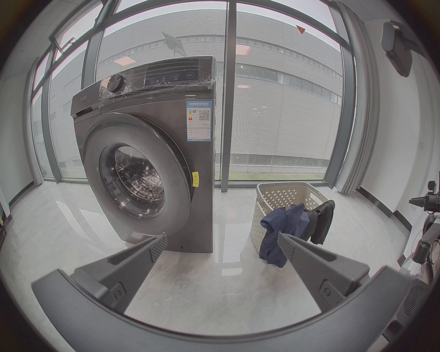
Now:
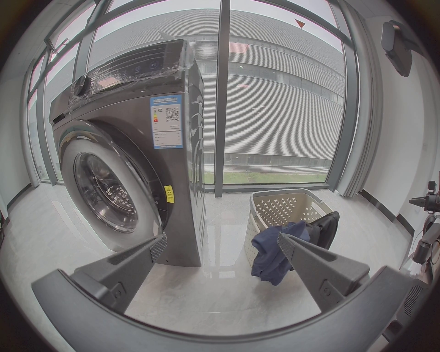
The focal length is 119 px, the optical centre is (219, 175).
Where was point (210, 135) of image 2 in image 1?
[217, 135]
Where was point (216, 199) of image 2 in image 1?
[222, 194]
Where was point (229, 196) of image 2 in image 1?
[234, 191]
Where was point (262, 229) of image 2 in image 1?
[269, 212]
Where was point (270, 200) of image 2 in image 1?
[273, 191]
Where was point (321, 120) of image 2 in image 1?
[319, 121]
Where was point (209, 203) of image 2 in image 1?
[216, 197]
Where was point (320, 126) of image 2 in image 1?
[318, 126]
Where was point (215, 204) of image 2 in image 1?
[221, 198]
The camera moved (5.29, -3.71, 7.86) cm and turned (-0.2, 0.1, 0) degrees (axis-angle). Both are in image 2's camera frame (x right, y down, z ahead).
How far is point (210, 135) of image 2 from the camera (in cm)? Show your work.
Match in image 1: (217, 135)
Lens distortion: small
With the camera's turn undone = (217, 135) rotated by (0.2, -0.1, 0) degrees = (217, 135)
Shift in x = 217 - 210 = 7 px, too small to triangulate
Estimated depth ≈ 94.0 cm
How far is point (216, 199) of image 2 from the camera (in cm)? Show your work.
Match in image 1: (222, 194)
Lens distortion: small
With the camera's turn undone = (222, 194) rotated by (0.2, -0.1, 0) degrees = (222, 194)
Shift in x = 222 - 216 = 6 px, too small to triangulate
Estimated depth ≈ 105.5 cm
